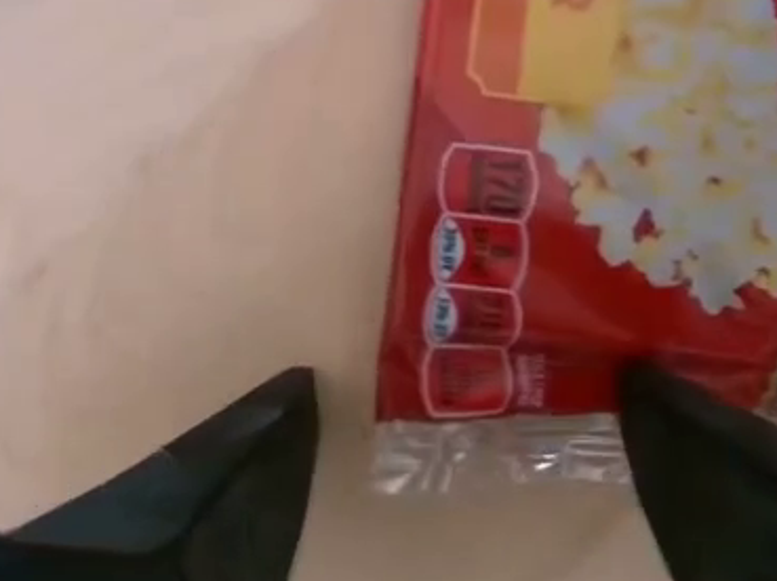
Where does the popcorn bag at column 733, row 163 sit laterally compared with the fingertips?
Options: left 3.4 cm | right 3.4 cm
right 3.4 cm
